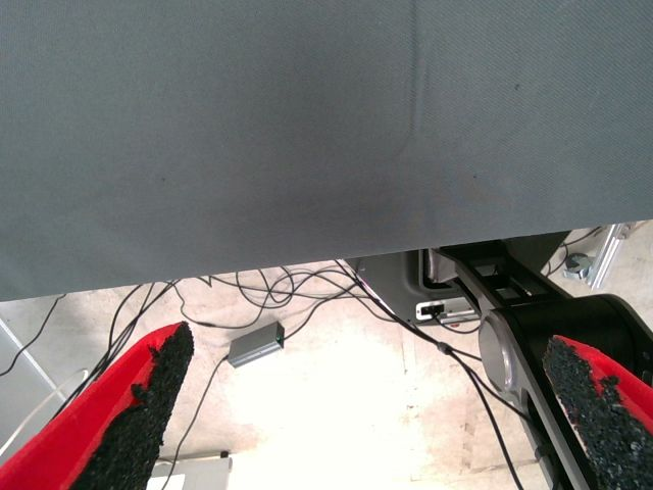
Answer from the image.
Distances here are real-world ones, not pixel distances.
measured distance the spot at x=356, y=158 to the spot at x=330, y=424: 1802 mm
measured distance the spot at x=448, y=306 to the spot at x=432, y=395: 882 mm
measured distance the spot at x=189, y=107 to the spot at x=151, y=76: 19 mm
